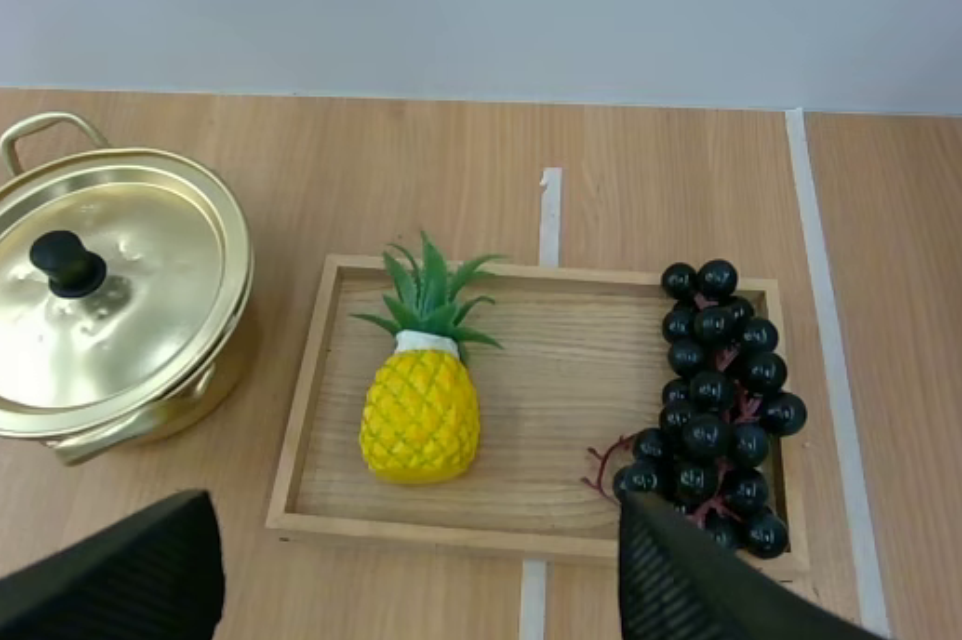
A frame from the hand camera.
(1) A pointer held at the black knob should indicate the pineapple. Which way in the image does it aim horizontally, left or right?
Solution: Right
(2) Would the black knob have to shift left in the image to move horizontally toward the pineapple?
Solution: No
